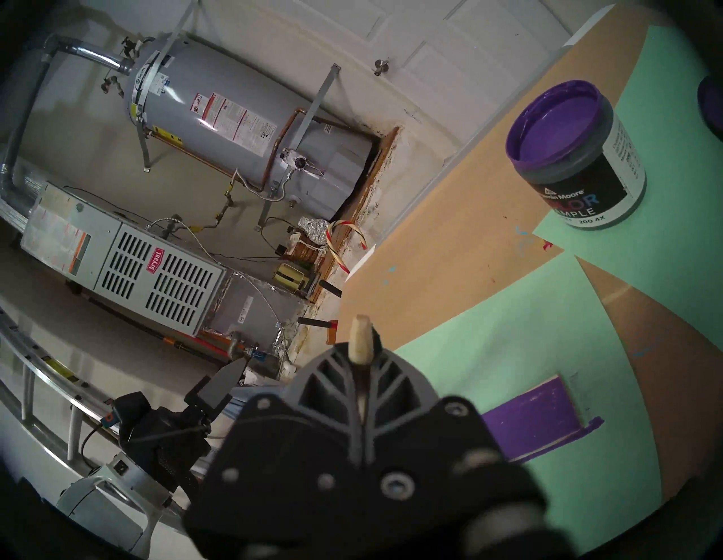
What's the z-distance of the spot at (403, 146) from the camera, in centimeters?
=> 155.4
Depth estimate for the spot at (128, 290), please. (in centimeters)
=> 109.5
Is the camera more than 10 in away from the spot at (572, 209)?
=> no
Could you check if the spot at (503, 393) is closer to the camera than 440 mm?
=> yes
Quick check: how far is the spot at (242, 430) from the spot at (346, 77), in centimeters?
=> 171.4
